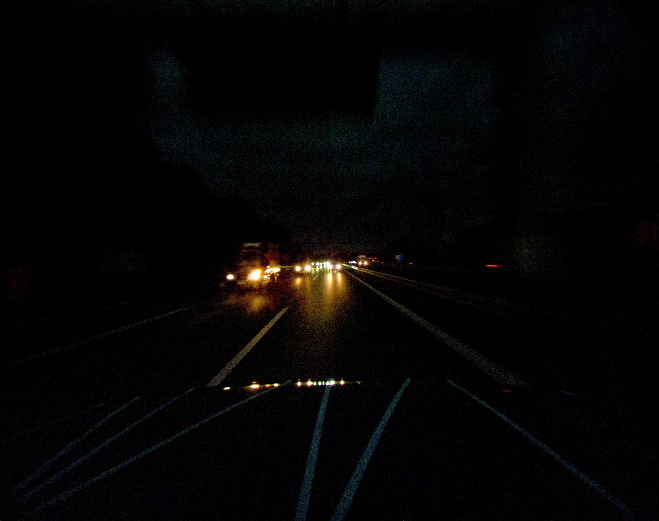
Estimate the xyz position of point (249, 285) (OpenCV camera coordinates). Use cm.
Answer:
(-464, 127, 1318)

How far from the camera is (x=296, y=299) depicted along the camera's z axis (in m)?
10.1

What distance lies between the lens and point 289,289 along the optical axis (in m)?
14.3

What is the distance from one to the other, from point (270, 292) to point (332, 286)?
13.6 feet

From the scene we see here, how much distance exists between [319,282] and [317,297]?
6917 millimetres

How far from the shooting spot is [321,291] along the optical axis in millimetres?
12613

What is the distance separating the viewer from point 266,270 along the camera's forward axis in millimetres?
14720

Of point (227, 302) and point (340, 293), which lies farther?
point (340, 293)

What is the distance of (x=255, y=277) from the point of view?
44.2 feet

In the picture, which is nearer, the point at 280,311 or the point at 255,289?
the point at 280,311

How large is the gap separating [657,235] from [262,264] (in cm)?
8906

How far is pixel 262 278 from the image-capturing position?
561 inches

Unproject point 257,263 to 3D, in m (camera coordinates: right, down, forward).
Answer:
(-4.75, 0.03, 15.00)

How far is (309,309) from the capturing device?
8053 millimetres

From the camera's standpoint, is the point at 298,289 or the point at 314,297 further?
the point at 298,289

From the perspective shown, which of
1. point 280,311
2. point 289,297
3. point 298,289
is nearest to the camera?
point 280,311

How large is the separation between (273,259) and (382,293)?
860 cm

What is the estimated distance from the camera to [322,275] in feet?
83.7

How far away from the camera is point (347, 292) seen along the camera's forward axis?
12.1 m

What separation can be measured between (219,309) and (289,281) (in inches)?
412

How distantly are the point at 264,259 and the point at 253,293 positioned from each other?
2.74m

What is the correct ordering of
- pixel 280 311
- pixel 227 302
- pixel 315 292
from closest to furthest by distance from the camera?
pixel 280 311, pixel 227 302, pixel 315 292

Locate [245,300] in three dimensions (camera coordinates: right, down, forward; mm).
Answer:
(-3962, 1706, 10728)
